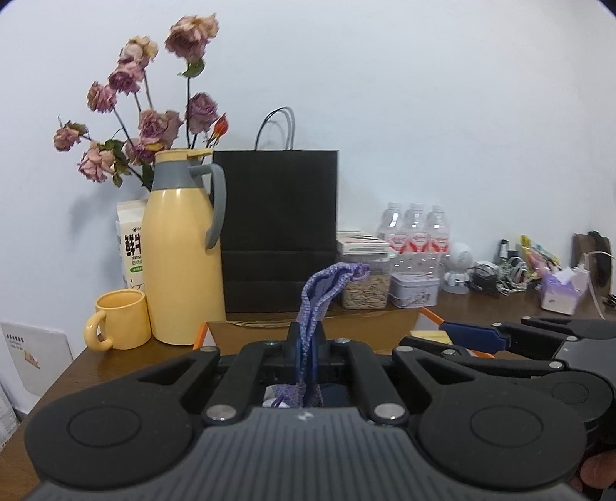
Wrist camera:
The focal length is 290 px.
<question>Am I right that the spot at pixel (x=346, y=184) is closer to the camera than the spot at pixel (x=381, y=484), or not? Reply YES or NO.</question>
<answer>NO</answer>
<question>Tell me which of the spot at pixel (x=342, y=105) and the spot at pixel (x=212, y=17) is more distant from the lens.</question>
<answer>the spot at pixel (x=342, y=105)</answer>
<question>Using depth, how far is the spot at pixel (x=346, y=184) from the spot at pixel (x=161, y=270)?</question>
<answer>45.8cm</answer>
<question>Work out how far the spot at pixel (x=342, y=105) is from the spot at pixel (x=381, y=484).</question>
<answer>71.6cm</answer>
<question>How far off is the spot at pixel (x=296, y=95) from whoever took this picture?</question>
<answer>60.4cm</answer>
